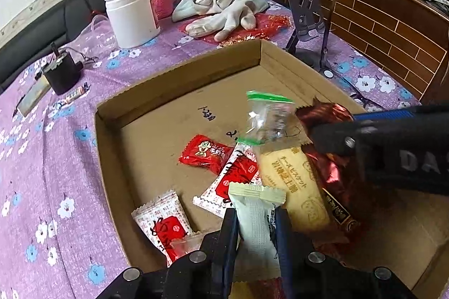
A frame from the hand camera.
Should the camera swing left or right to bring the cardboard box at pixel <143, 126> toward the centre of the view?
left

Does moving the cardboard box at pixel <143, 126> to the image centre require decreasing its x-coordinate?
no

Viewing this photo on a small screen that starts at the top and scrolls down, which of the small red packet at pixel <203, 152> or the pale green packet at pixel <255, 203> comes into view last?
the pale green packet

